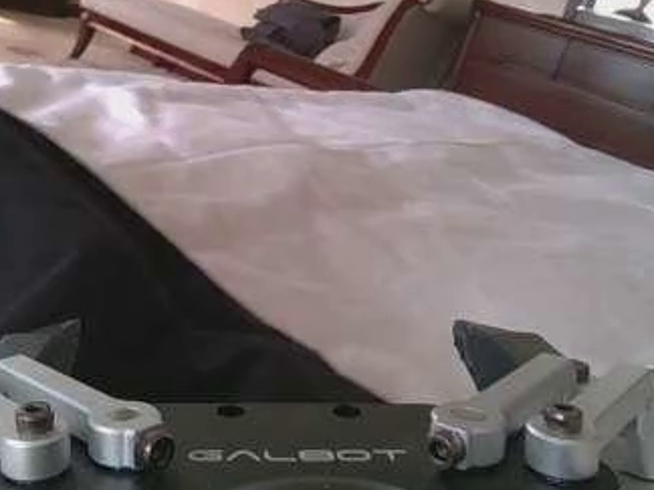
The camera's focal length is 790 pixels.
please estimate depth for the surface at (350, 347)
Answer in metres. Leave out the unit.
0.42

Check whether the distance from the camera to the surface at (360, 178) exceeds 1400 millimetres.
No.

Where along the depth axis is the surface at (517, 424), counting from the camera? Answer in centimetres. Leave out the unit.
14

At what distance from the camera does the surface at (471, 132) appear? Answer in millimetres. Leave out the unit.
1174

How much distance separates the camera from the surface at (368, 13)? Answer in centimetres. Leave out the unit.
365

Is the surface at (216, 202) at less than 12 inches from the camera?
No.

